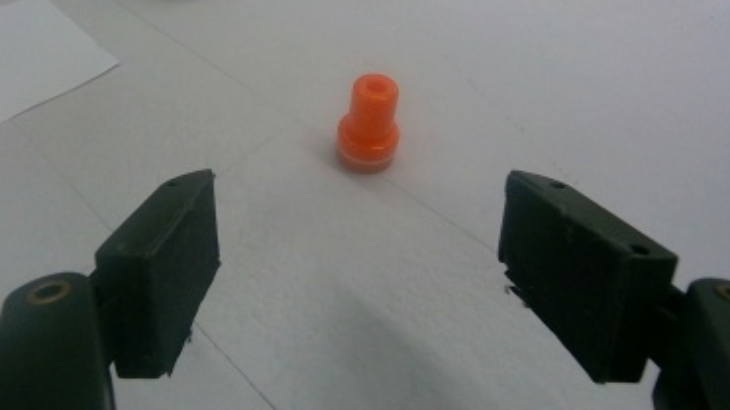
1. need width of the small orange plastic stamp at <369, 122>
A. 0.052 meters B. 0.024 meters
B.
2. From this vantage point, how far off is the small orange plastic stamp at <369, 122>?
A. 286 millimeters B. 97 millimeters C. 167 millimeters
C.
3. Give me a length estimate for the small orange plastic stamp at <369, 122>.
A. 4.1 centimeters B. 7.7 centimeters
A.
